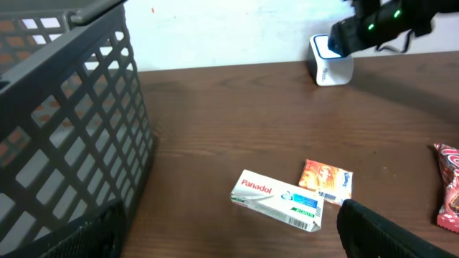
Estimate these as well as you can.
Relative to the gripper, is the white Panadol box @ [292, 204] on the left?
no
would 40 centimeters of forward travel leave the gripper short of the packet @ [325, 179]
no
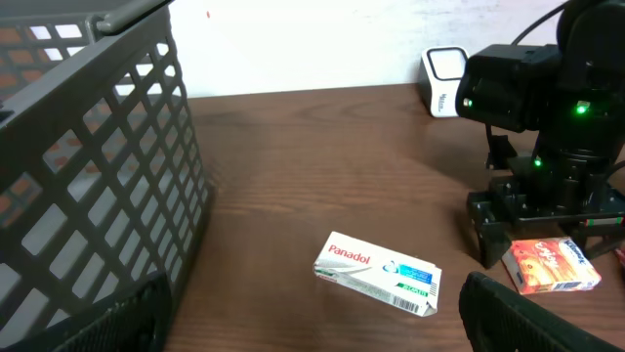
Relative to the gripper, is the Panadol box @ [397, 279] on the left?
no
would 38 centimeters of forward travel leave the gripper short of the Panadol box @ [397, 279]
no
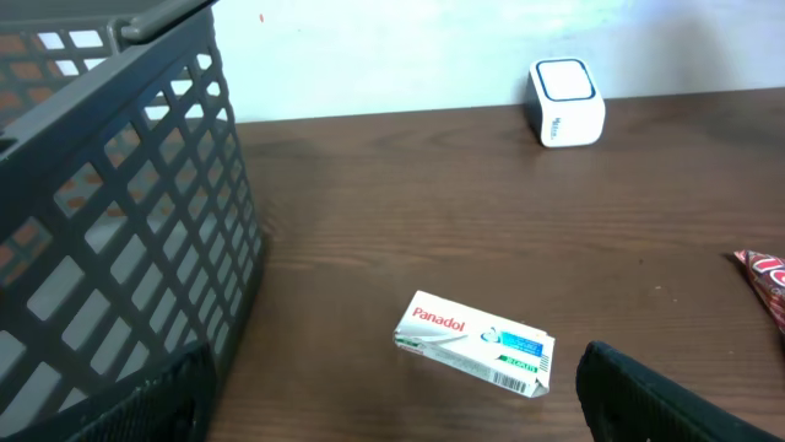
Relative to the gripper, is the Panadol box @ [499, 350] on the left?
no
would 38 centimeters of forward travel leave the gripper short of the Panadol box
no
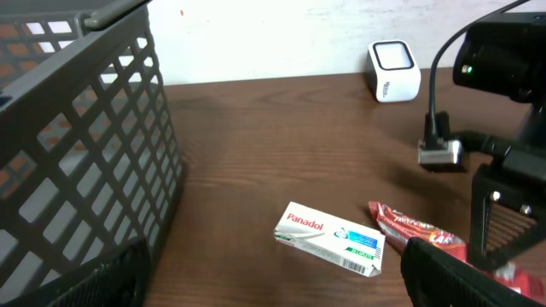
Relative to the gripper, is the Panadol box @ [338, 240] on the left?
no
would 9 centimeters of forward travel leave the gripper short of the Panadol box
yes
